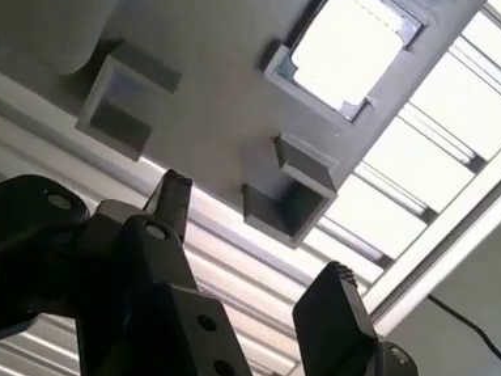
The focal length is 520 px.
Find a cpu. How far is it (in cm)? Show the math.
Pixel: (348, 37)
Edge pixels: (312, 19), (384, 72)
Apparent size = √((384 − 312)² + (72 − 19)²) = 89 px
Real size ≈ 4.3 cm
Distance from the camera = focal length × real size / apparent size = 520 × 4.3 / 89 = 25.1 cm
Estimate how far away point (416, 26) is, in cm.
24.4
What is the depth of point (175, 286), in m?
0.092
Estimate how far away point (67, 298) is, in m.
0.102
